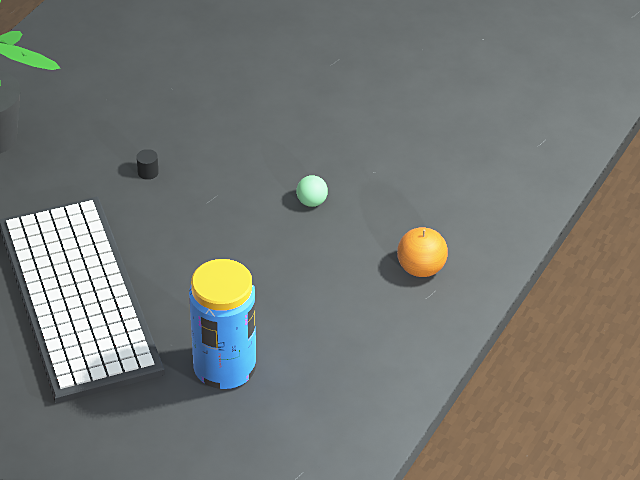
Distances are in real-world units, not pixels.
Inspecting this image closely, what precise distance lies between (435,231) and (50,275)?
1.545ft

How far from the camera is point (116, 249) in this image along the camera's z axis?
2106 millimetres

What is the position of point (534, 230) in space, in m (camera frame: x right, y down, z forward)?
(0.271, -0.012, 2.160)

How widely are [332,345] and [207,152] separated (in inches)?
14.48

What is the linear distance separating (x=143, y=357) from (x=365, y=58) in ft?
2.04

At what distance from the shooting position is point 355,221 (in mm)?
2166

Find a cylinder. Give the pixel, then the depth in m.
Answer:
(147, 164), 2.193 m

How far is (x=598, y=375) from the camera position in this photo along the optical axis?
310.9 cm

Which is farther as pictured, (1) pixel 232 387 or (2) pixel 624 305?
(2) pixel 624 305

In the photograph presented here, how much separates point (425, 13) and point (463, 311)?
0.57m

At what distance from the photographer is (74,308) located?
80.24 inches

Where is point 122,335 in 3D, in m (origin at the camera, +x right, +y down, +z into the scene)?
(-0.232, 0.112, 2.007)

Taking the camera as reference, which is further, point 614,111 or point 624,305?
point 624,305

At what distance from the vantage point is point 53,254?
209.5 cm

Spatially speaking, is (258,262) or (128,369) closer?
(128,369)

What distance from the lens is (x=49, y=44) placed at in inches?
94.34

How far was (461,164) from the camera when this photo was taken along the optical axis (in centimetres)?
224.1

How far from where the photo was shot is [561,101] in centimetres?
233.0
